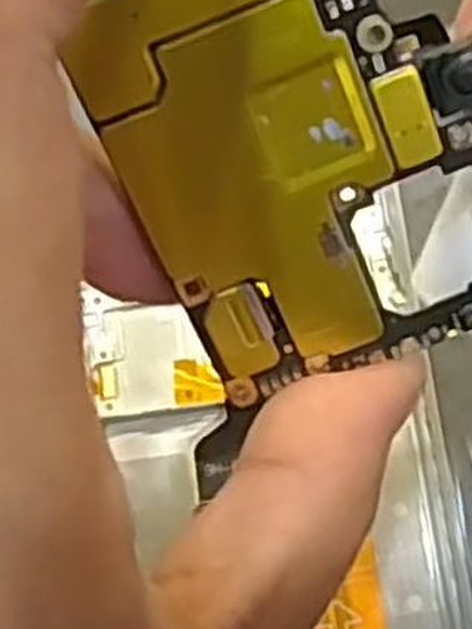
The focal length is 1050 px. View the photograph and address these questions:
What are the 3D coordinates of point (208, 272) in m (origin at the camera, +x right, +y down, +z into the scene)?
(-0.003, -0.005, 0.127)

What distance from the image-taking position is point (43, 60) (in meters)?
0.070

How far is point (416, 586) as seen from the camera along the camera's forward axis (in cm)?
19.7

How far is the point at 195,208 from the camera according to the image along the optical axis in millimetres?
124

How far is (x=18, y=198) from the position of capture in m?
0.068

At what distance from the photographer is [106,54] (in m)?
0.116

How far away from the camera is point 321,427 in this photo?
0.407ft

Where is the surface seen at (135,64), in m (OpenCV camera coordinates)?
(-0.011, -0.027, 0.116)

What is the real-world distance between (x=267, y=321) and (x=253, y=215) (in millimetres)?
14

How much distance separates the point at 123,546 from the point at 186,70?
58 mm

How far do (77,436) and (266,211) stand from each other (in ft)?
0.184

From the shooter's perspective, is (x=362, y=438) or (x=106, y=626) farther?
(x=362, y=438)

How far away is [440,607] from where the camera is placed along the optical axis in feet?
0.641

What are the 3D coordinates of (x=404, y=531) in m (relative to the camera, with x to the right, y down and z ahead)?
(0.033, 0.042, 0.200)

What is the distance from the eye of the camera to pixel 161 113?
4.69 inches

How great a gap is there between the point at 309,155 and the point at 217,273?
0.018 meters

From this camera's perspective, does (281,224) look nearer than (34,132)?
No

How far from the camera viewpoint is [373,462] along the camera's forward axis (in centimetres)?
12.5
